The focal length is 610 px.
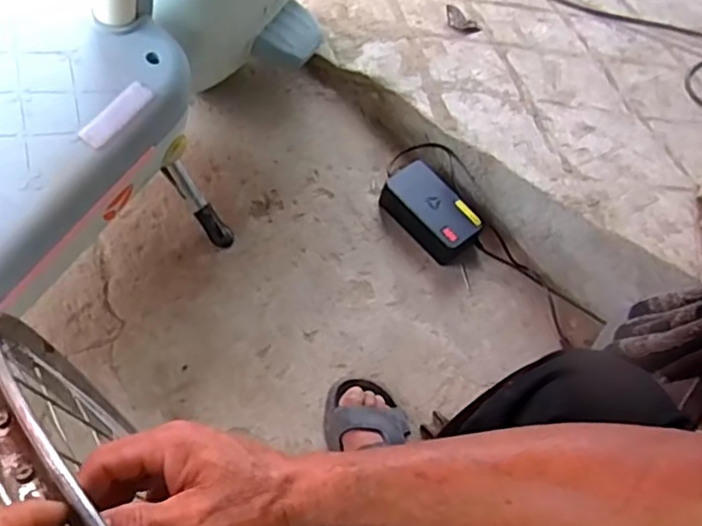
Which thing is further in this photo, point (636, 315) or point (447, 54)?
point (447, 54)

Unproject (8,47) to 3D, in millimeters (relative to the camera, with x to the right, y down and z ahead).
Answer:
(-387, -241, 692)

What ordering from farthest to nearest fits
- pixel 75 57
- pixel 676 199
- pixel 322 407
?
pixel 676 199 > pixel 322 407 > pixel 75 57

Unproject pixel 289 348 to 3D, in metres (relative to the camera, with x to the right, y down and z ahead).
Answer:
(-0.094, 0.129, 0.903)

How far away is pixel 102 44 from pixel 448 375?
64.7 cm

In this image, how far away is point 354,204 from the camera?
105.6 centimetres

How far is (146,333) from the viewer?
2.878 ft

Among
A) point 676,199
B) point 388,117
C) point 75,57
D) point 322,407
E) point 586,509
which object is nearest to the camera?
point 586,509

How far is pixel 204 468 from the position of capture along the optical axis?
0.326 meters

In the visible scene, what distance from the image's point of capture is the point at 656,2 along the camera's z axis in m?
1.297

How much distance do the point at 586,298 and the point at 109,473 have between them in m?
0.863

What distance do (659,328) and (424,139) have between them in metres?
0.521

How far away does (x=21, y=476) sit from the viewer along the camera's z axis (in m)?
0.327

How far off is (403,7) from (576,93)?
0.396m

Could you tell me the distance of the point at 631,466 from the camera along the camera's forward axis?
0.322m

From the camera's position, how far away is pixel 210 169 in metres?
1.033

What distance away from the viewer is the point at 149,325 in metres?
0.885

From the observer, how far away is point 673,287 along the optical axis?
2.926 ft

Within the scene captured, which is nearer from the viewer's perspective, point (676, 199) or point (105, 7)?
point (105, 7)

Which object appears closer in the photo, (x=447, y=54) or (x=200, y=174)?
(x=200, y=174)

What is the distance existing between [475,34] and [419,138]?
0.928ft

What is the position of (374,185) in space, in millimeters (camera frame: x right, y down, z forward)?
(40, -134, 1089)

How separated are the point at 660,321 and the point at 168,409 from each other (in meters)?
0.633
